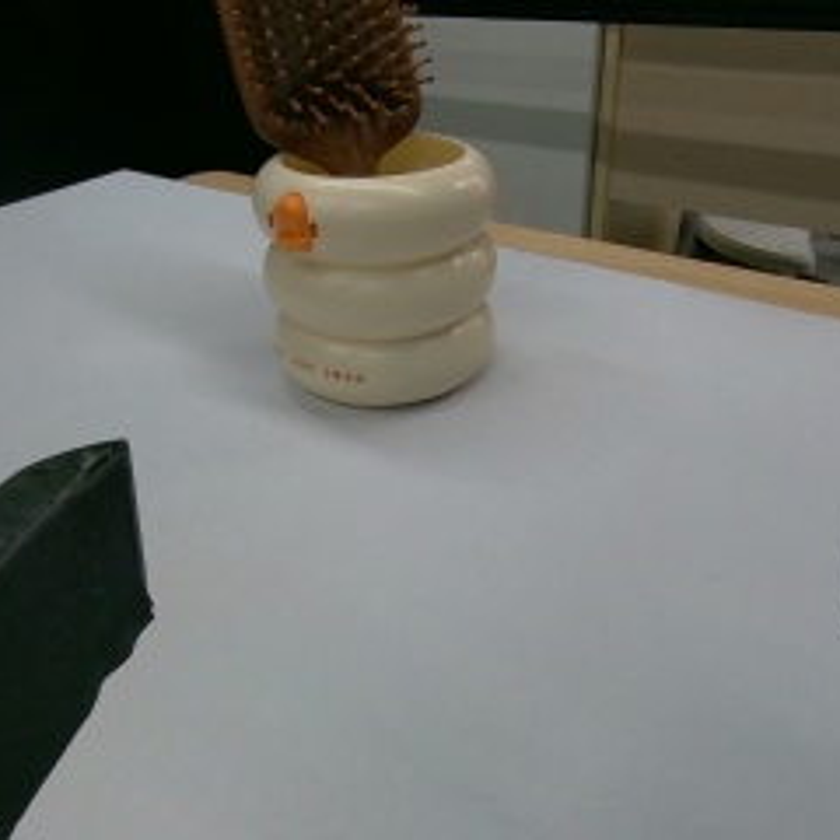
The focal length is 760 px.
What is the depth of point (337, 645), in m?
0.23
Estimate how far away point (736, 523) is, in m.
0.27
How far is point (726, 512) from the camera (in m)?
0.27
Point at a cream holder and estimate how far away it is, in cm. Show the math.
Pixel: (379, 271)
Edge pixels: (269, 290), (494, 256)
Size in pixels = √((494 − 269)² + (290 − 256)²) = 228 px
Physical size ≈ 9.6 cm
Depth = focal length × physical size / size in pixels = 760 × 9.6 / 228 = 32.0 cm
